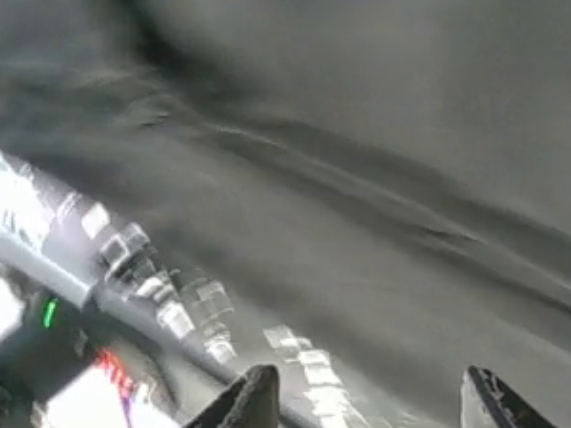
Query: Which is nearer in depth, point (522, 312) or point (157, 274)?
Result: point (522, 312)
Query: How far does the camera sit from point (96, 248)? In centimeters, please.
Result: 44.4 cm
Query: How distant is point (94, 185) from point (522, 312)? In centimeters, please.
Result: 23.5 cm
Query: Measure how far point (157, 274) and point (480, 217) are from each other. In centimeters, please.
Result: 23.7 cm
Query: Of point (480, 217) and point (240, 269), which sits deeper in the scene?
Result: point (240, 269)
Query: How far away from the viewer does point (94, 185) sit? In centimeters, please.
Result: 37.8 cm
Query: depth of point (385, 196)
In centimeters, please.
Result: 22.2 cm
